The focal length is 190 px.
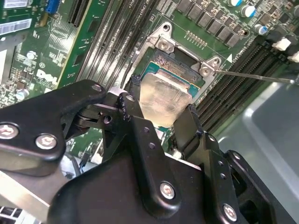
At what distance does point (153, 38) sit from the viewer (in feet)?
0.523

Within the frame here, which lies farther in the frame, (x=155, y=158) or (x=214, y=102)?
(x=214, y=102)

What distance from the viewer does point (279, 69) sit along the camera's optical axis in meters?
0.173

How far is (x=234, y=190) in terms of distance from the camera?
8.1 centimetres

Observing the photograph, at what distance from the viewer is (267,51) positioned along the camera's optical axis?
16.4 cm

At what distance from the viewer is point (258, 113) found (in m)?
0.188

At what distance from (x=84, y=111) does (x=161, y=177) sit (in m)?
0.056

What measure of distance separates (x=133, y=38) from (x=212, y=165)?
0.400 feet

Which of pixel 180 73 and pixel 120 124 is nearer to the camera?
pixel 120 124

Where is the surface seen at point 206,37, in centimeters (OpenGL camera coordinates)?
(5.0, 6.4, -15.9)

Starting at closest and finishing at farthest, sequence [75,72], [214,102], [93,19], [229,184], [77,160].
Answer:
1. [229,184]
2. [93,19]
3. [75,72]
4. [214,102]
5. [77,160]

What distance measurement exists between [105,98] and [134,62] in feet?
0.240

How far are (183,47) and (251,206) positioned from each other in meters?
0.127

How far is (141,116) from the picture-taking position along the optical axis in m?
0.099

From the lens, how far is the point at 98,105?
0.330 ft

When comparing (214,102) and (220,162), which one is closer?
(220,162)

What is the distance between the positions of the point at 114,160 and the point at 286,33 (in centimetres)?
17.8

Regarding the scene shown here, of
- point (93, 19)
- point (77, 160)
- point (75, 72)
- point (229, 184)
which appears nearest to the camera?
point (229, 184)

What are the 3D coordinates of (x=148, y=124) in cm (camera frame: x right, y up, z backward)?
(0.0, -0.7, -9.1)

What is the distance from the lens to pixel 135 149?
0.075 meters

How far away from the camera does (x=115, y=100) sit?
0.371 feet

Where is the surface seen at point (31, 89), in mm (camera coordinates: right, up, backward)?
(-119, 22, -187)

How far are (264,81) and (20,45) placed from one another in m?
0.232
